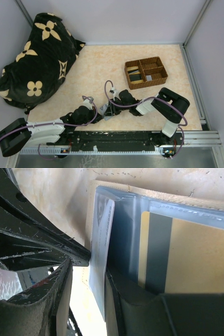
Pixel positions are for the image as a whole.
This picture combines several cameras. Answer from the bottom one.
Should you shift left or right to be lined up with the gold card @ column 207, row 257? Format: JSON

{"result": "right"}

